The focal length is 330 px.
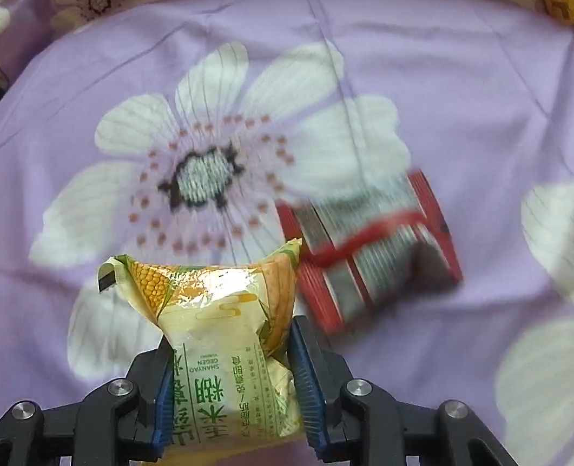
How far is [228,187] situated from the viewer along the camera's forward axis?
0.19 metres

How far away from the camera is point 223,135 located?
0.20 m

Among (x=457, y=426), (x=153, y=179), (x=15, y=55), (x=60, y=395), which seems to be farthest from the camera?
(x=15, y=55)

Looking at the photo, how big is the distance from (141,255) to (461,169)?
0.617ft

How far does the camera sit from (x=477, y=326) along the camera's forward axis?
13.3cm

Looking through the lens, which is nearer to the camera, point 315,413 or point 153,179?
point 315,413

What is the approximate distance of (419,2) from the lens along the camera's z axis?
0.26m

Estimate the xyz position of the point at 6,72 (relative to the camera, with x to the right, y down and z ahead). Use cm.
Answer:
(-43.7, -26.9, 34.5)

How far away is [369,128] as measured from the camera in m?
0.19

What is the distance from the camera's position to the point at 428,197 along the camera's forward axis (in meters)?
0.16

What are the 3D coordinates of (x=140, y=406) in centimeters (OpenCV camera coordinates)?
(-3.5, 4.4, 6.9)

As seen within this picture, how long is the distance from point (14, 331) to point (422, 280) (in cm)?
24.2

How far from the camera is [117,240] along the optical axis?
178mm

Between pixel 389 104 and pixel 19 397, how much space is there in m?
0.30

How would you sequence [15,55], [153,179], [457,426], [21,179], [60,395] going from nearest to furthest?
[457,426], [60,395], [153,179], [21,179], [15,55]

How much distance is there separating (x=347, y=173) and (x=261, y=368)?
121 mm

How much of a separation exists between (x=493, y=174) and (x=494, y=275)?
0.06 metres

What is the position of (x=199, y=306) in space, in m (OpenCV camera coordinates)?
(-0.026, 0.022, 0.095)

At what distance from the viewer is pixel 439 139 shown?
0.18m

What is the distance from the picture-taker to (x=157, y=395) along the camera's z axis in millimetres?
72

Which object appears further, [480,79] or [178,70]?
[178,70]

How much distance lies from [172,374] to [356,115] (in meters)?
0.18
